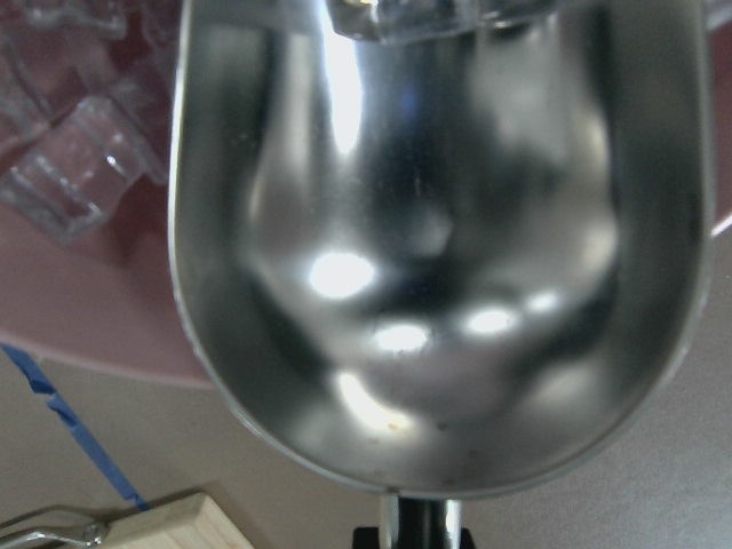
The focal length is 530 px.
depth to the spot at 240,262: 4.4in
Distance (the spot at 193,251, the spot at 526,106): 2.9in
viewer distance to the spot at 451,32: 4.2in
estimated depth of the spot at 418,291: 4.3in
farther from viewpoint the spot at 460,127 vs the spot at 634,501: The spot at 634,501
